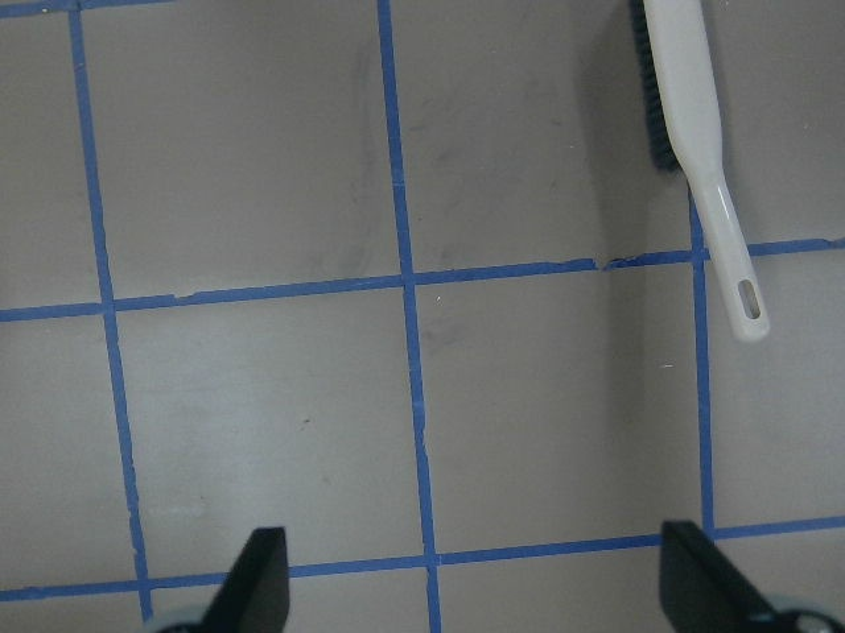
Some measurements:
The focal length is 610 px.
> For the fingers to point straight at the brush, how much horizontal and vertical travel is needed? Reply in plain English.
Needs 16.5 centimetres right and 23.6 centimetres up to point at the brush.
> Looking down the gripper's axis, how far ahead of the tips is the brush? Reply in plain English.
30.5 centimetres ahead.
